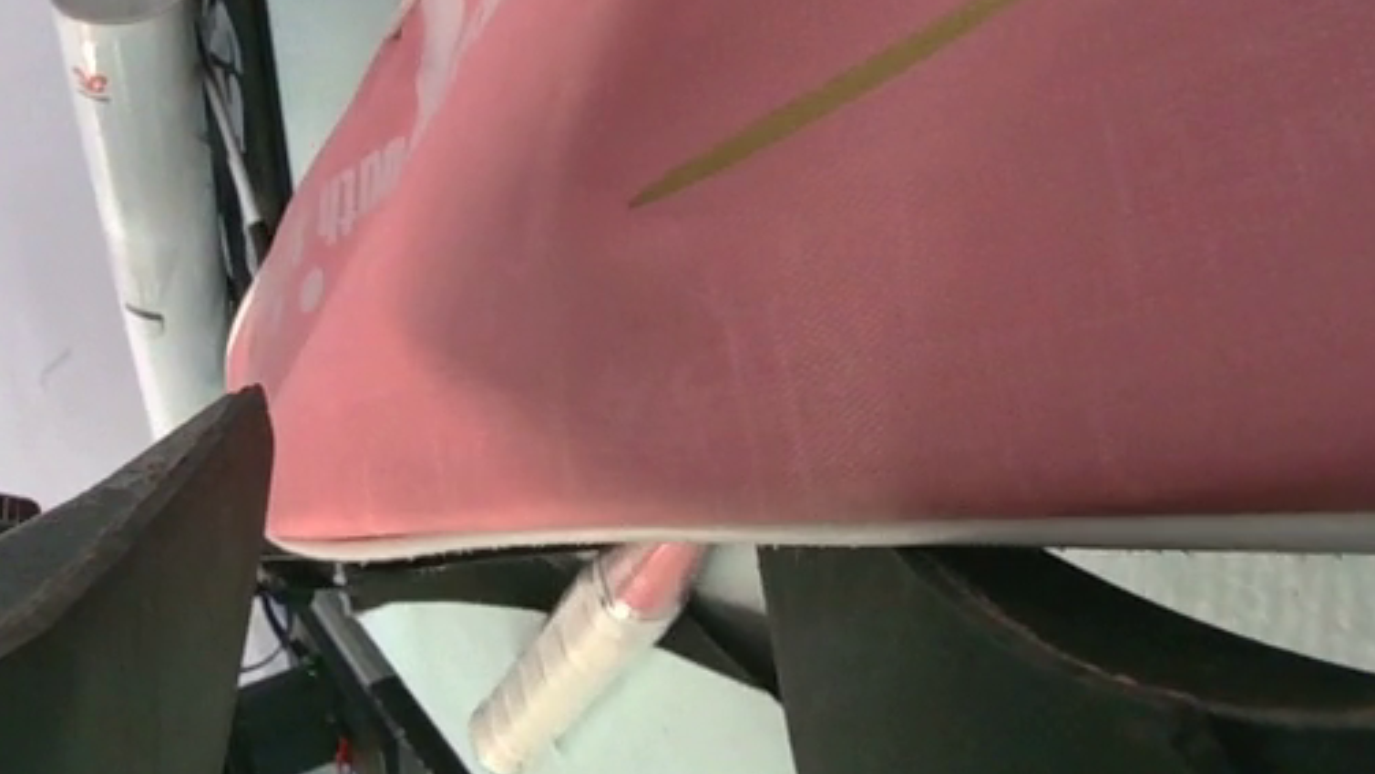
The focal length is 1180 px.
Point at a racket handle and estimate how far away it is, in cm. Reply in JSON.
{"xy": [627, 594], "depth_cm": 31.8}
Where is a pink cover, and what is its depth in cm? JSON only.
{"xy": [999, 143], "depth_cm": 11.0}
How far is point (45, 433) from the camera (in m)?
0.930
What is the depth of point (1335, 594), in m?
0.151
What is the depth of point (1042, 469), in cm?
9.6
